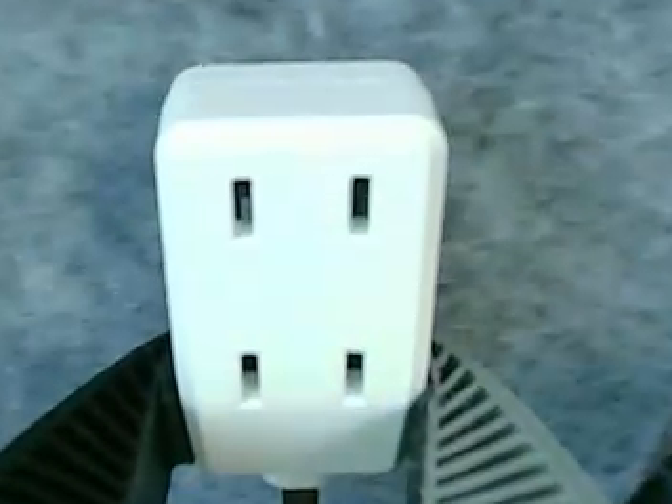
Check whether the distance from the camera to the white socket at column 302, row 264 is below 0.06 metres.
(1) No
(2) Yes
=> (1) No
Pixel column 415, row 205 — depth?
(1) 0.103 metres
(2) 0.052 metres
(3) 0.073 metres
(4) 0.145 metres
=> (1) 0.103 metres
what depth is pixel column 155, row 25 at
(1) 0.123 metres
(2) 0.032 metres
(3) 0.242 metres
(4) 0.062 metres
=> (1) 0.123 metres
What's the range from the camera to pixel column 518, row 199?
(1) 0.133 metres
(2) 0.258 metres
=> (1) 0.133 metres
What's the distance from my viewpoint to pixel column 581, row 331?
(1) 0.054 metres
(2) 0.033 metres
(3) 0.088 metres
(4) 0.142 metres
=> (4) 0.142 metres
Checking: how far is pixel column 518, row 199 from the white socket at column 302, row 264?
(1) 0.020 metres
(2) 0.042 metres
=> (2) 0.042 metres
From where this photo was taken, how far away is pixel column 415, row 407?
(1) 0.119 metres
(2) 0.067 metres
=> (1) 0.119 metres
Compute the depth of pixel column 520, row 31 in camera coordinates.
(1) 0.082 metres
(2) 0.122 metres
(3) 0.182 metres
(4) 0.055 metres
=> (2) 0.122 metres
